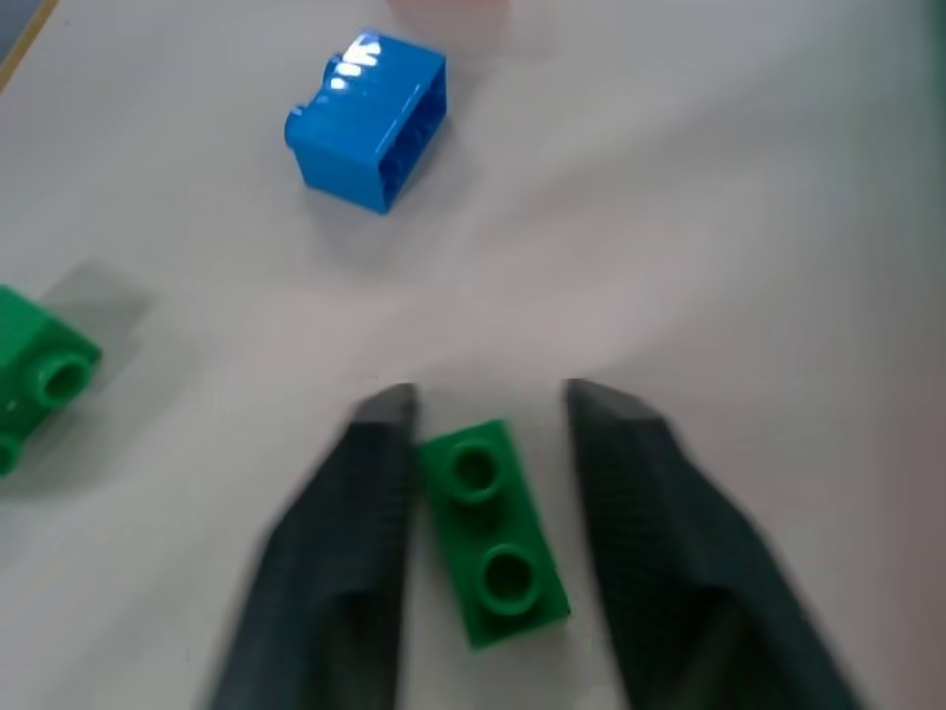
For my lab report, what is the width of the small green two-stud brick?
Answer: 0.016 metres
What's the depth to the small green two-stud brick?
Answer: 0.091 metres
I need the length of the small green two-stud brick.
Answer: 0.033 metres
